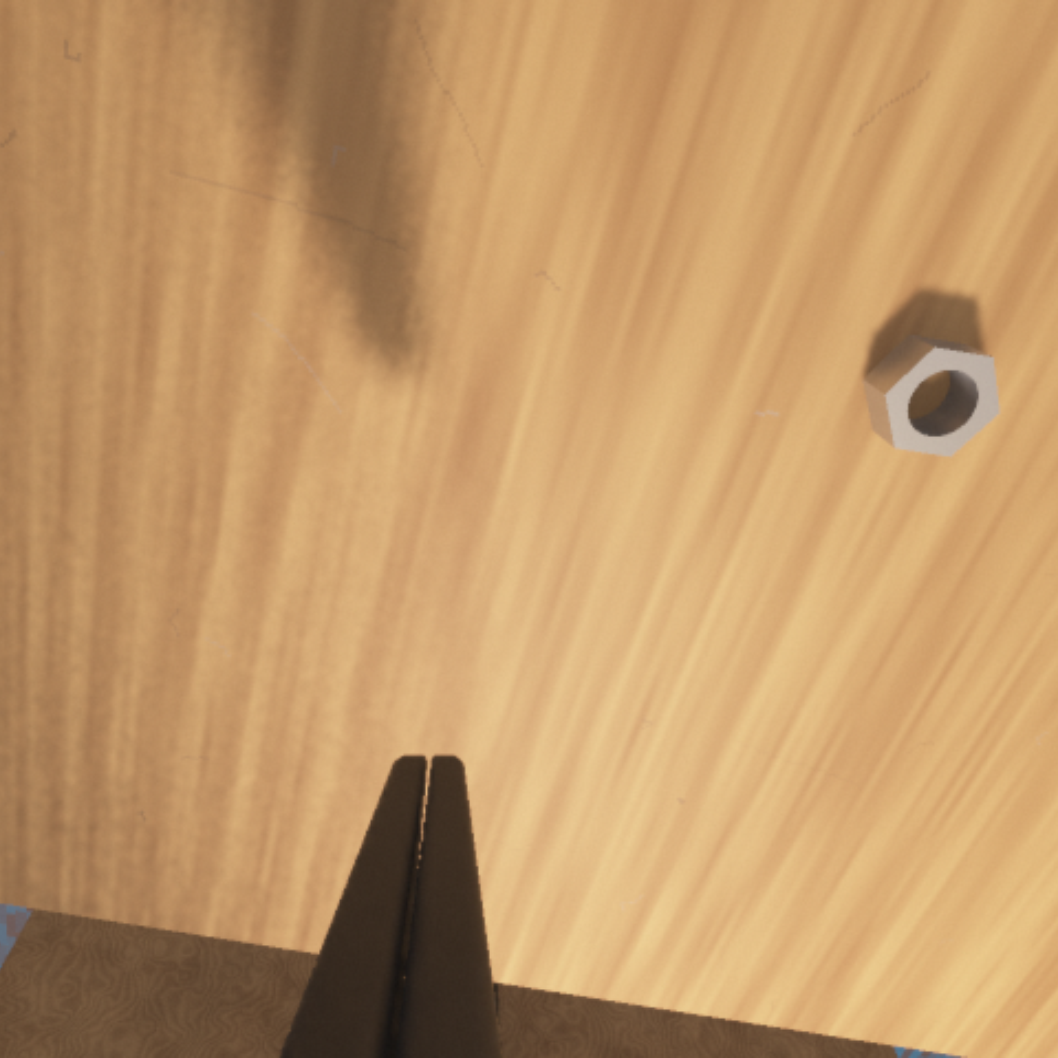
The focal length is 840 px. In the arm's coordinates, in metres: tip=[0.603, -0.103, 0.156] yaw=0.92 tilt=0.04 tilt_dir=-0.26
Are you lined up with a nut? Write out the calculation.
Nut: pixel (953, 413)
Where the gripper would land: (443, 581)
Error right in the image ≈ 0.098 m
Error up in the image ≈ 0.040 m
Image right, in the arm's axes = (cos(yaw), sin(yaw)) = (cos(0.92), sin(0.92)) = (0.606, 0.796)
Image up, in the arm's axes = (-sin(yaw), cos(yaw)) = (-0.796, 0.606)
Move = error right × image right + error up × image up = 0.098 × (0.606, 0.796) + 0.040 × (-0.796, 0.606) = (0.028, 0.102) m
Goal = tip + move = (0.603, -0.103) + (0.028, 0.102) = (0.631, -0.001) m
Length of the move = √(0.028² + 0.102²) = 0.106 m
Lined up (within 0.02 m)? 0.106 ≥ 0.02, so no
